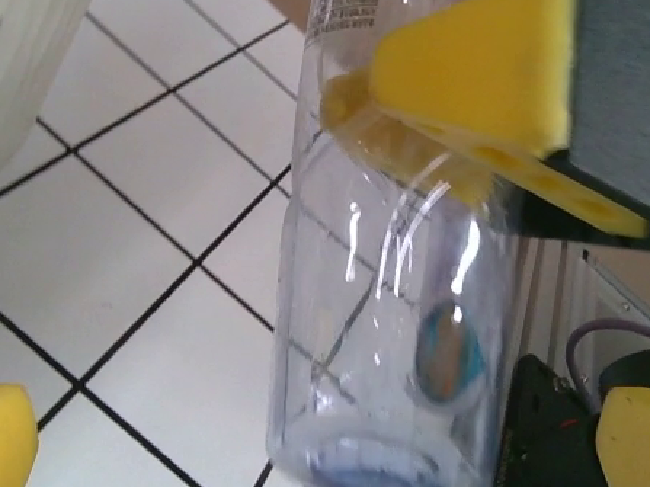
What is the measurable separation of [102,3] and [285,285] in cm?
37.3

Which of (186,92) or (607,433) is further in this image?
(186,92)

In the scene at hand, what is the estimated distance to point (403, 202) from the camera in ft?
0.404

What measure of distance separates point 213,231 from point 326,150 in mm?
247

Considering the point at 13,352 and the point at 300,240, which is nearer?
the point at 300,240

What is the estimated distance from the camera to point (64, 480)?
0.249m

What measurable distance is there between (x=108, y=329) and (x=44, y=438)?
5.9 centimetres

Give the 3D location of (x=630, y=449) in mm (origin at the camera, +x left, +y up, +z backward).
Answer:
(-46, -31, -90)

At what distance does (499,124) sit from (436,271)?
3.7 centimetres

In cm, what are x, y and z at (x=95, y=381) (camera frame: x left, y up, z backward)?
(11.0, -6.6, -27.6)

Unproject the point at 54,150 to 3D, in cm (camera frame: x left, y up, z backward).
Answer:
(15.8, 5.4, -32.7)

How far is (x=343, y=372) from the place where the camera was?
12.8 cm

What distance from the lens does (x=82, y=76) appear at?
0.367 m

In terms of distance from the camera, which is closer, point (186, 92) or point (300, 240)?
point (300, 240)

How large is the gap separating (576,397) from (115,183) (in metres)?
0.383

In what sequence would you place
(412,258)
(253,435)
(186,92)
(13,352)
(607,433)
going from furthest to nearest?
(186,92)
(253,435)
(13,352)
(412,258)
(607,433)

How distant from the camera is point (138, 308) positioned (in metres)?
0.308

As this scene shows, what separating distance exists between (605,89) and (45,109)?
0.328 m

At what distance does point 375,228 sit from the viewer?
0.125m

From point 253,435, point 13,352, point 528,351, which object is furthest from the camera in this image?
point 528,351

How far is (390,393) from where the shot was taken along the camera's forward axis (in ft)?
0.419

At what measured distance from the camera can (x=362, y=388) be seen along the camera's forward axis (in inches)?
5.05

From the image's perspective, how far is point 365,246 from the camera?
0.411 ft
